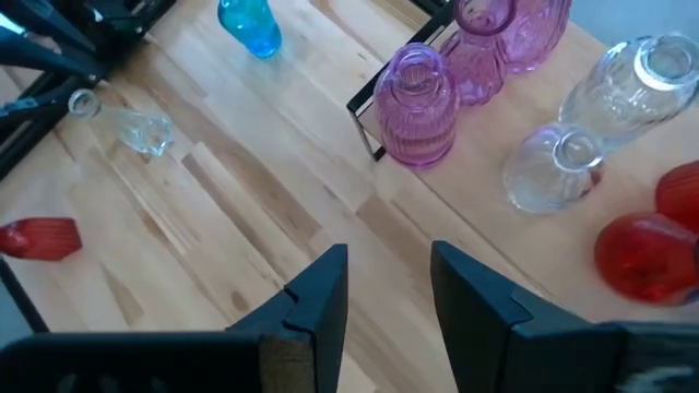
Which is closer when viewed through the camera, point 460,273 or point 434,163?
point 460,273

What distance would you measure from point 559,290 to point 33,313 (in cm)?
71.1

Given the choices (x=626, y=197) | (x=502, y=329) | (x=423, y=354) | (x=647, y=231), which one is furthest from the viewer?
(x=423, y=354)

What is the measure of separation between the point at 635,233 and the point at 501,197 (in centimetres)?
9.5

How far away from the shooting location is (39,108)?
546mm

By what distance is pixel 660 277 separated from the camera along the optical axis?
234mm

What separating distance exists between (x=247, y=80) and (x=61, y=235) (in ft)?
1.17

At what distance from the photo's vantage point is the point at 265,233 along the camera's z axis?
0.49 m

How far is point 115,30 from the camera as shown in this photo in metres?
0.55

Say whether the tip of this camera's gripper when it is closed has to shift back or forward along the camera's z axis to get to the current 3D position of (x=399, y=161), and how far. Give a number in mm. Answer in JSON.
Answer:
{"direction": "forward", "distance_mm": 200}

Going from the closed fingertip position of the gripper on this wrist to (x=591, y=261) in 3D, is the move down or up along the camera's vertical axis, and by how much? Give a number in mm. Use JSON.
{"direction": "down", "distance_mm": 34}

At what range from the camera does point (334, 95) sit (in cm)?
50.7

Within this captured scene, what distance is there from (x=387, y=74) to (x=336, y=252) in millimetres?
165

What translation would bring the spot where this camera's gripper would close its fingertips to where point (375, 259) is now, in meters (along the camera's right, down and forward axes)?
(0.013, 0.062, 0.350)

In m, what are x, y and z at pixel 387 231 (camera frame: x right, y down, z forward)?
(0.040, 0.046, 0.462)

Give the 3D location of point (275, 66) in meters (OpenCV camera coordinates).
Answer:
(-0.122, -0.197, 0.532)

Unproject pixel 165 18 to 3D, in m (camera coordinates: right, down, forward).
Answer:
(-0.319, -0.298, 0.584)

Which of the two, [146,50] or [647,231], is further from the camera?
[146,50]

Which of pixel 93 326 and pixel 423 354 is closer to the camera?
pixel 423 354

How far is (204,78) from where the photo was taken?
55.1 centimetres

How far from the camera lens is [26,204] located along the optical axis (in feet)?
1.87

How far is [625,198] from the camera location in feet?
0.94

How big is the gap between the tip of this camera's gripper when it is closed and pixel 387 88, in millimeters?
146

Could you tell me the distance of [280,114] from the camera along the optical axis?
517 mm

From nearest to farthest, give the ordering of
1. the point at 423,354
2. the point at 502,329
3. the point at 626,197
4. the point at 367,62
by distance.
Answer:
the point at 502,329
the point at 626,197
the point at 423,354
the point at 367,62

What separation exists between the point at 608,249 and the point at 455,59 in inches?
7.10

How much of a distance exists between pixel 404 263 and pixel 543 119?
234mm
